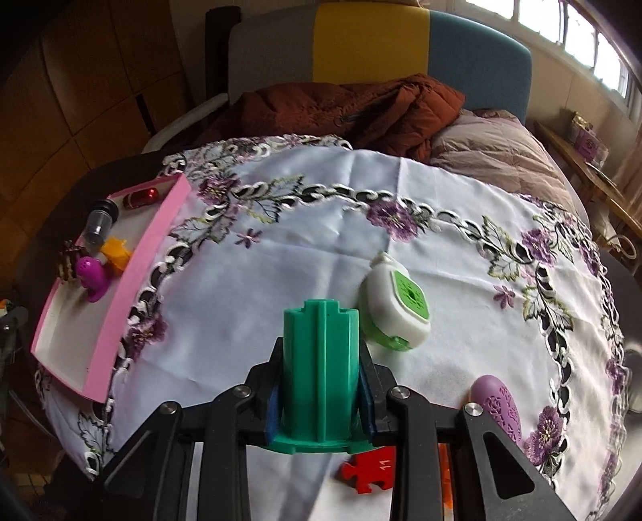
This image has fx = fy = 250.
### How much distance separates the camera from the spot at pixel (x=492, y=166)?
Estimated at 343 mm.

### the depth at the spot at pixel (x=254, y=226)?
About 246 mm.

### Please report the distance between the lens and the spot at pixel (x=143, y=400).
Roughly 150 mm.

### From the camera's point of view, is the spot at pixel (x=133, y=418) more than 92 mm away? Yes or no?
Yes.

### Can you estimate how far the spot at pixel (x=254, y=226) is from the spot at pixel (x=133, y=418)?
Roughly 223 mm in a straight line.

### Tell me if the spot at pixel (x=371, y=238) is farther away than the spot at pixel (x=376, y=320). Yes or no?
Yes.

